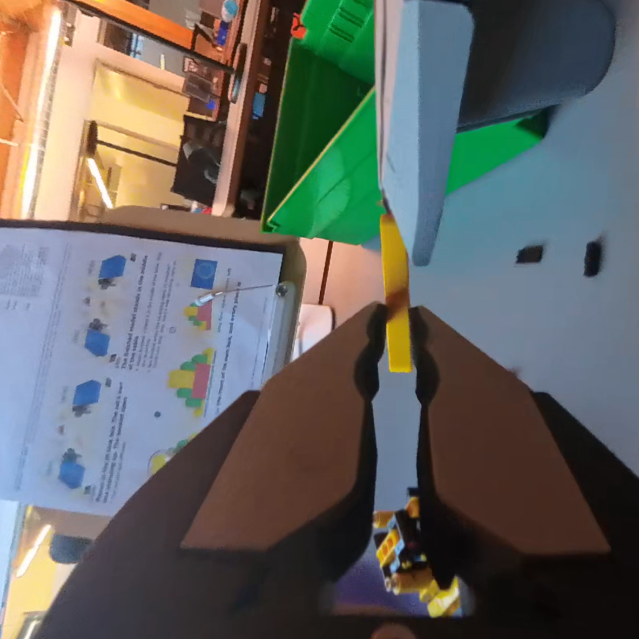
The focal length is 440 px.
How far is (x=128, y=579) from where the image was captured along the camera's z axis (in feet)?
0.21

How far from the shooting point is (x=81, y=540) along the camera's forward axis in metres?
1.76

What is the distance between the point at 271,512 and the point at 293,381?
0.112ft

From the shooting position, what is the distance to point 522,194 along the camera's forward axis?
0.805ft

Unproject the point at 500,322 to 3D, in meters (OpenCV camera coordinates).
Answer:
(0.108, 0.002, 0.240)

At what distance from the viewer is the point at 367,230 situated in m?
0.43

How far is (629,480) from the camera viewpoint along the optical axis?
0.212 ft

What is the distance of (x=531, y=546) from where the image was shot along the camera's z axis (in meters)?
0.06

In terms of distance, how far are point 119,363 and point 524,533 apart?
487 mm

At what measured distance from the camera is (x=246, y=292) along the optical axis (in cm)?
47.5

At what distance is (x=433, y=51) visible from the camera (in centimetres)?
9.8

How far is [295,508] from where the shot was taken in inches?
2.74

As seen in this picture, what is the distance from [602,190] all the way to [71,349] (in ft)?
1.66

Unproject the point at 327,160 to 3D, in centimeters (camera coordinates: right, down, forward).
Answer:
(0.9, -10.0, 29.0)

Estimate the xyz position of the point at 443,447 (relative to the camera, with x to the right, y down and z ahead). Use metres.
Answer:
(0.024, 0.024, 0.077)
